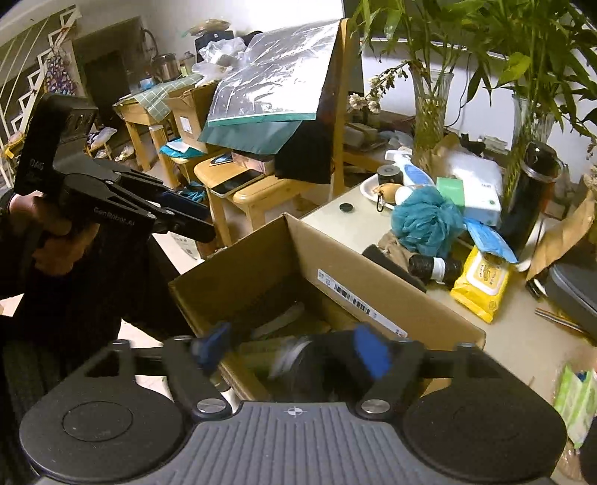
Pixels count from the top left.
point [387, 59] depth: 100.7 centimeters
closest to lens, point [253, 249] or point [81, 133]: Point [81, 133]
est. distance point [520, 341] to point [351, 41]: 88.9 centimeters
depth reading for point [520, 341]: 32.6 centimeters
point [81, 133] to point [387, 59] dist: 131.5 centimeters
